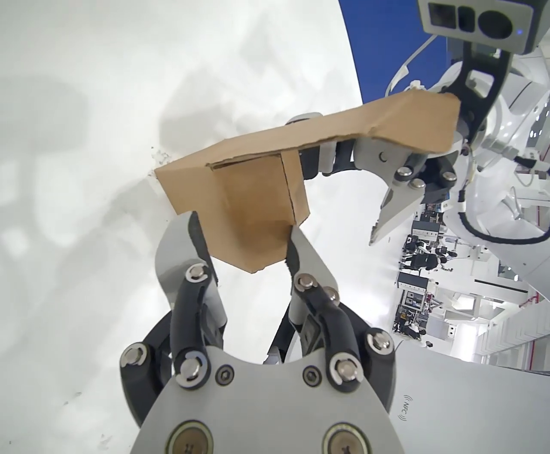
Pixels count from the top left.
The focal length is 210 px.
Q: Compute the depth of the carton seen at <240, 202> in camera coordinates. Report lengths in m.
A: 0.125 m
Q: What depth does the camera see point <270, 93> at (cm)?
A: 23.6 cm
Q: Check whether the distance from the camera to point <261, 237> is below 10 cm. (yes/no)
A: no
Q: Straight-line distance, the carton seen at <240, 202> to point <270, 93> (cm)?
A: 18.3 cm
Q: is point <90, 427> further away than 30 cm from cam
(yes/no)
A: no
